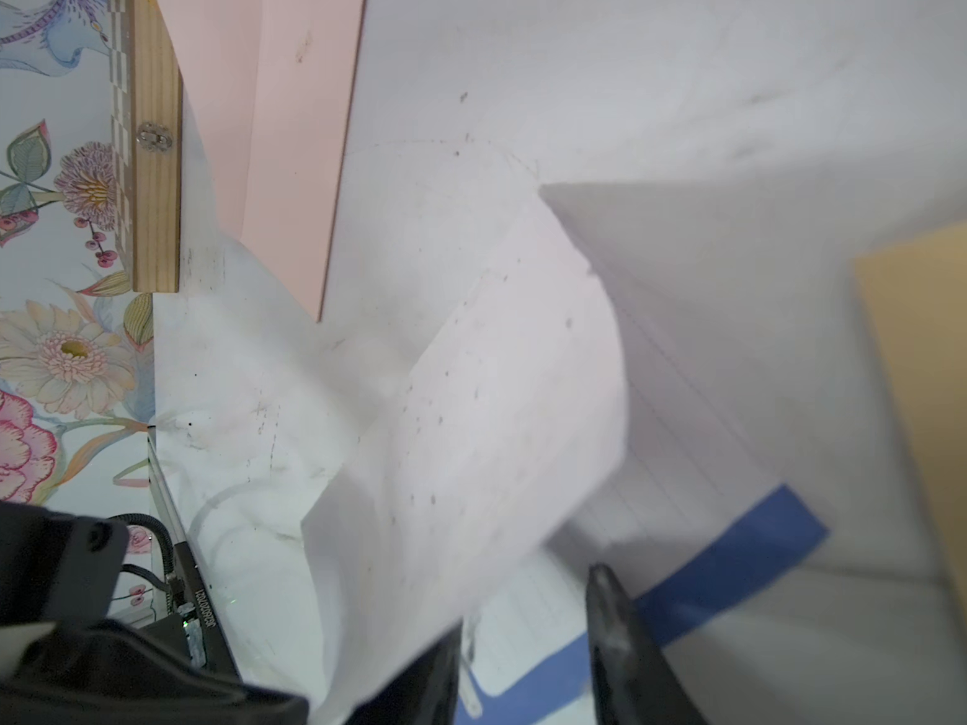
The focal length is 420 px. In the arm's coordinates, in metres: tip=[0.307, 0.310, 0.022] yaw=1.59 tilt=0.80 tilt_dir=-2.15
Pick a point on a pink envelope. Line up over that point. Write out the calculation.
Pink envelope: at (266, 57)
Where the gripper would land: (556, 572)
Error right in the picture ≈ -0.176 m
Error up in the picture ≈ 0.182 m
Picture right, in the arm's axes = (cos(yaw), sin(yaw)) = (cos(1.59), sin(1.59)) = (-0.019, 1.000)
Picture up, in the arm's axes = (-sin(yaw), cos(yaw)) = (-1.000, -0.019)
Move = error right × picture right + error up × picture up = -0.176 × (-0.019, 1.000) + 0.182 × (-1.000, -0.019) = (-0.179, -0.179) m
Goal = tip + move = (0.307, 0.310) + (-0.179, -0.179) = (0.128, 0.131) m
Length of the move = √((-0.179)² + (-0.179)²) = 0.253 m
Lined up before moving (within 0.02 m)? 0.253 ≥ 0.02, so no
